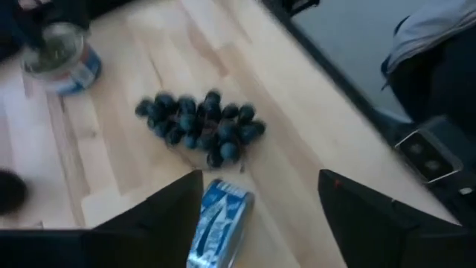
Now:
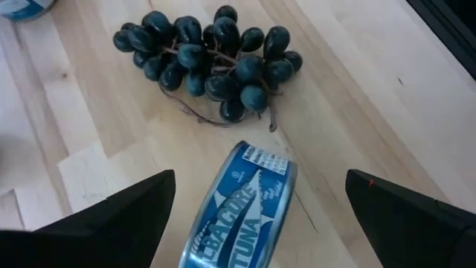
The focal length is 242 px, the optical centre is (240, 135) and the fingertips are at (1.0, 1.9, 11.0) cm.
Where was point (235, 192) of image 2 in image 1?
[210, 205]
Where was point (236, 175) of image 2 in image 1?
[211, 196]
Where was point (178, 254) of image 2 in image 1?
out of view
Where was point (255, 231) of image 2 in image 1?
[220, 229]
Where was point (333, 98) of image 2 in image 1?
[287, 152]
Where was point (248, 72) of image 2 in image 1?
[226, 133]
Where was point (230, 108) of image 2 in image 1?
[214, 158]
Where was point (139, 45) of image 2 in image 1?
[153, 114]
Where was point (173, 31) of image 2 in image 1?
[177, 106]
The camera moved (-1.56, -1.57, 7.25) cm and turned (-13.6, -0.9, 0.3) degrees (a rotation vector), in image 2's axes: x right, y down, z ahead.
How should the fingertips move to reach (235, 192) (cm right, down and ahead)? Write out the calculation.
In image 1: (210, 205)
Lens distortion: small
With the camera's turn undone = (210, 205) rotated by (13.6, 0.9, -0.3) degrees = (215, 146)
Parallax in y = 146 - 192 = -46 px
Pixels from centre = 146 - 135 = 11 px
Depth = (focal length × move down - pixels from centre × move ahead) / parallax = (242 × (-1.57) - 11 × 7.25) / (-46) = (-379.94 - 79.75) / (-46) = -459.69 / (-46) = 10.0 cm
Right of the camera = (x - centre x) × depth / focal length = (235 - 240) × 10.0 / 242 = -0.2 cm
Down from the camera = (y - centre y) × depth / focal length = (192 - 135) × 10.0 / 242 = 2.4 cm
Offset = (right, down, depth) - fingertips = (-0.2, 2.4, 10.0) - (1.0, 1.9, 11.0) = (-1.2, 0.5, -1.0) cm
Between the fingers? yes
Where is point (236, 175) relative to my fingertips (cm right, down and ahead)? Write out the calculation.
In image 1: (211, 196)
Lens distortion: small
With the camera's turn undone = (211, 196) rotated by (13.6, 0.9, -0.3) degrees = (216, 137)
Parallax in y = 137 - 175 = -38 px
Pixels from centre = 137 - 135 = 2 px
Depth = (focal length × move down - pixels from centre × move ahead) / parallax = (242 × (-1.57) - 2 × 7.25) / (-38) = (-379.94 - 14.5) / (-38) = -394.44 / (-38) = 10.4 cm
Right of the camera = (x - centre x) × depth / focal length = (236 - 240) × 10.4 / 242 = -0.2 cm
Down from the camera = (y - centre y) × depth / focal length = (175 - 135) × 10.4 / 242 = 1.7 cm
Offset = (right, down, depth) - fingertips = (-0.2, 1.7, 10.4) - (1.0, 1.9, 11.0) = (-1.2, -0.2, -0.6) cm
Between the fingers? yes
